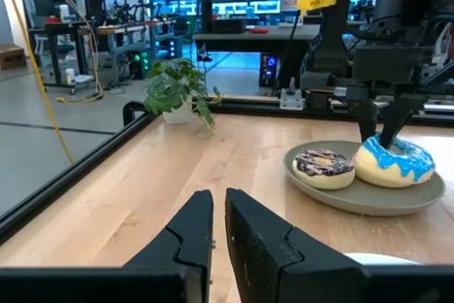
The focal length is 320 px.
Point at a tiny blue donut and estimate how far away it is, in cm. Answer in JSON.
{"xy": [399, 167], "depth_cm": 34.7}
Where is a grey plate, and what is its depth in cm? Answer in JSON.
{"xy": [364, 198], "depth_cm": 38.3}
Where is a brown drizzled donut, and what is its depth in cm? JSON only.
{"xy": [340, 166], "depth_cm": 40.8}
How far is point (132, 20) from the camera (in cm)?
409.1
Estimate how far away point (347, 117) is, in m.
0.661
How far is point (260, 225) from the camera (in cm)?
7.6
